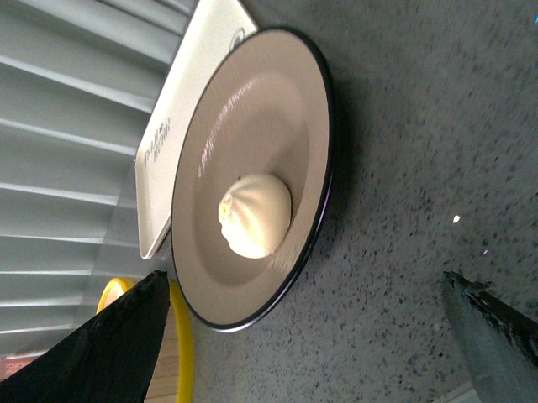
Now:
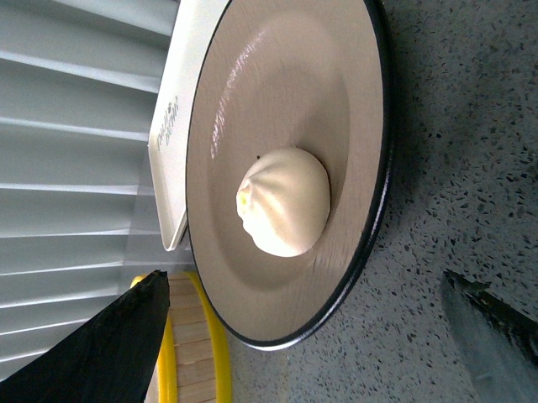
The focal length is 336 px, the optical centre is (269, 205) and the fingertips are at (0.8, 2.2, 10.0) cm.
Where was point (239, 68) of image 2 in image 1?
[231, 106]
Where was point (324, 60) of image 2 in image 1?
[295, 110]
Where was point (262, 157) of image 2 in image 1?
[242, 178]
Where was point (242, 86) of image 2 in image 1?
[231, 120]
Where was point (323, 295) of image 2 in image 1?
[278, 284]
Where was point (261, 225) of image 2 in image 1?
[236, 231]
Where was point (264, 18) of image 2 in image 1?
[254, 72]
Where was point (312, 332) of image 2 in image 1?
[267, 313]
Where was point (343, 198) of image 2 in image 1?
[299, 213]
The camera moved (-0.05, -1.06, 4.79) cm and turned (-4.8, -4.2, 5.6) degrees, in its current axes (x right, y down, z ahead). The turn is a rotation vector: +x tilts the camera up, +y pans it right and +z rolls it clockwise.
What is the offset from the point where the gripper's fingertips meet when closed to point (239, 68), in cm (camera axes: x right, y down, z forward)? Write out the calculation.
Same point in image 1: (231, 106)
Lens distortion: small
Corrected for the turn = (231, 106) rotated by (4.8, 4.2, -5.6) degrees = (244, 78)
Parallax in y = 78 − 68 = 10 px
Pixels from centre = 78 − 205 = -127 px
Depth = (focal length × move down − pixels from centre × move ahead) ÷ parallax = (336 × (-1.06) − (-127) × 4.79) ÷ 10 = (-356.16 − (-608.33)) ÷ 10 = 252.17 ÷ 10 = 25.2 cm
Right of the camera = (x − centre x) × depth ÷ focal length = (239 − 269) × 25.2 ÷ 336 = -2.2 cm
Down from the camera = (y − centre y) × depth ÷ focal length = (68 − 205) × 25.2 ÷ 336 = -10.3 cm
From the fingertips = (right, down, depth) − fingertips = (-2.2, -10.3, 25.2) − (0.8, 2.2, 10.0) = (-3.0, -12.5, 15.2) cm
Between the fingers? no
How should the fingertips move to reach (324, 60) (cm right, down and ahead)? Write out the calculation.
Same point in image 1: (295, 110)
Lens distortion: small, but the parallax is too slight for a reliable depth
Estimated depth ≈ 17.4 cm
Right of the camera = (x − centre x) × depth ÷ focal length = (324 − 269) × 17.4 ÷ 336 = 2.8 cm
Down from the camera = (y − centre y) × depth ÷ focal length = (60 − 205) × 17.4 ÷ 336 = -7.5 cm
From the fingertips = (right, down, depth) − fingertips = (2.8, -7.5, 17.4) − (0.8, 2.2, 10.0) = (2.0, -9.7, 7.4) cm
Between the fingers? no
